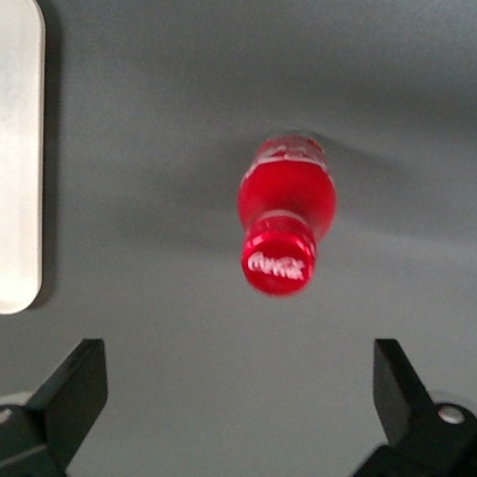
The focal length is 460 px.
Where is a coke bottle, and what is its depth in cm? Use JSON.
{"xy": [285, 198], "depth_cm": 20.7}
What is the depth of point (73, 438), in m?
0.118
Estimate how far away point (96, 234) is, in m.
0.369
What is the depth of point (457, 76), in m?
0.317
